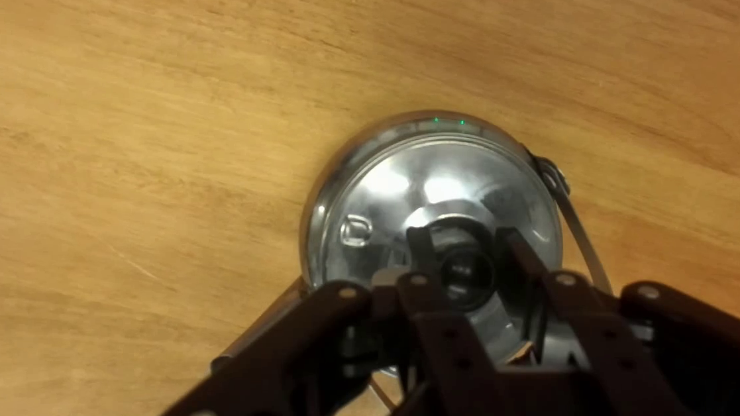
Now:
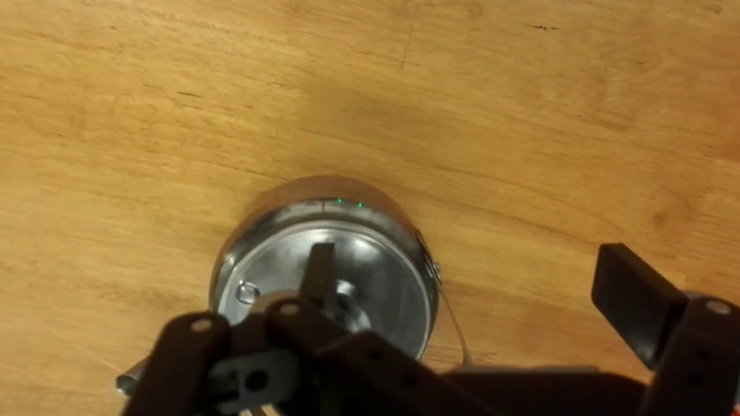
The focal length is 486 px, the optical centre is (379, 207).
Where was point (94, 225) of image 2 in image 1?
[142, 97]
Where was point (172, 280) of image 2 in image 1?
[226, 170]
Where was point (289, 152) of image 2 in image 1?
[368, 22]
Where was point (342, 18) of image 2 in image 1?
out of view
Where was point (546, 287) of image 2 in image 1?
[645, 202]
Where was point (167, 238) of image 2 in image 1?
[224, 118]
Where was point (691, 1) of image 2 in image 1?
out of view
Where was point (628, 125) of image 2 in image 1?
out of view
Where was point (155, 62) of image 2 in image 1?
out of view
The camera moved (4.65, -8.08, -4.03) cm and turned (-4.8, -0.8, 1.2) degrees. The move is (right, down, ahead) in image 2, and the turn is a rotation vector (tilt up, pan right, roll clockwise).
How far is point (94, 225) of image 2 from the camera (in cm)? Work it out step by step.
In image 1: (142, 97)
Lens distortion: small
With the camera's turn undone = (142, 97) rotated by (4.8, 0.8, -1.2) degrees = (142, 59)
Shift in y = 59 - 225 = -166 px
Pixels from centre = 59 - 207 = -148 px
Depth = (focal length * move down - pixels from centre * move ahead) / shift = (486 * (-8.08) - (-148) * (-4.03)) / (-166) = (-3926.88 - 596.44) / (-166) = -4523.32 / (-166) = 27.2 cm
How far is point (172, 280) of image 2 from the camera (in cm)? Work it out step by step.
In image 1: (226, 170)
Lens distortion: small
With the camera's turn undone = (226, 170) rotated by (4.8, 0.8, -1.2) degrees = (231, 132)
Shift in y = 132 - 280 = -148 px
Pixels from centre = 132 - 207 = -75 px
Depth = (focal length * move down - pixels from centre * move ahead) / shift = (486 * (-8.08) - (-75) * (-4.03)) / (-148) = (-3926.88 - 302.25) / (-148) = -4229.13 / (-148) = 28.6 cm
